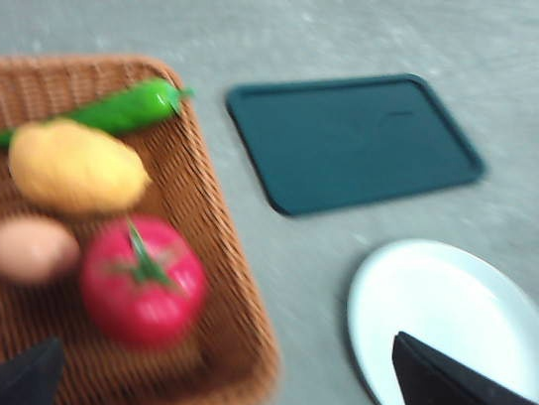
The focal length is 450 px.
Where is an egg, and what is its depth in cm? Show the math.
Location: (29, 248)
Endpoints: (32, 215), (32, 284)
Span in the image = 284 − 215 = 69 px
Physical span ≈ 4.6 cm
Depth = focal length × physical span ÷ span in the image = 450 × 4.6 ÷ 69 = 30.0 cm
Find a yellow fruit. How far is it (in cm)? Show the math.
Location: (68, 166)
Endpoints: (62, 211), (92, 129)
Span in the image = √((92 − 62)² + (211 − 129)²) = 87 px
Physical span ≈ 6.3 cm
Depth = focal length × physical span ÷ span in the image = 450 × 6.3 ÷ 87 = 32.6 cm
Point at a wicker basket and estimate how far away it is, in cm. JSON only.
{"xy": [124, 402], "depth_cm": 29.7}
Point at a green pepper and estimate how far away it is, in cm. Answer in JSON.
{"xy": [153, 99], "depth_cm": 35.0}
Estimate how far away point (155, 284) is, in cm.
26.9
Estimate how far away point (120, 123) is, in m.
0.362
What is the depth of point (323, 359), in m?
0.352
